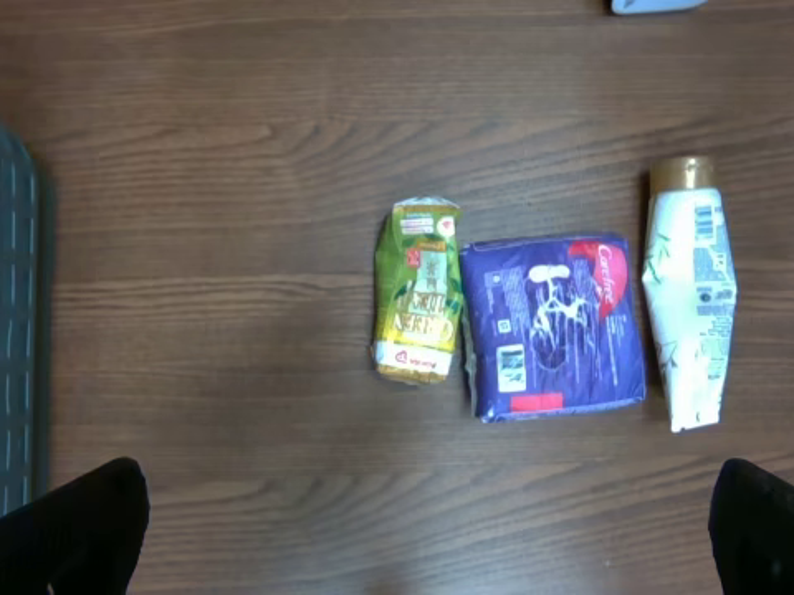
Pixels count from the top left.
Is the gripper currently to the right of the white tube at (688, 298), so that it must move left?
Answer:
No
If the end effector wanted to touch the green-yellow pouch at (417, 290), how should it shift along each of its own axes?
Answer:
Left 0.1 centimetres; down 9.8 centimetres; forward 29.1 centimetres
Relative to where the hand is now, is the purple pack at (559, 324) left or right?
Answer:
Right
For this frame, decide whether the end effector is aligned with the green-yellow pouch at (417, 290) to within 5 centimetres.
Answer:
No
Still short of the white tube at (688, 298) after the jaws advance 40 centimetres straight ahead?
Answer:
No
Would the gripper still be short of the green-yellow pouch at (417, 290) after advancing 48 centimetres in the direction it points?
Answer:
No
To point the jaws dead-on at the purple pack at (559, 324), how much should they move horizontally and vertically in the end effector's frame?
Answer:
Right 9.9 centimetres; down 11.0 centimetres
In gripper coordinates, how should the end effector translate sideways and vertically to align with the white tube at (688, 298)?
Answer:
Right 20.8 centimetres; down 10.9 centimetres
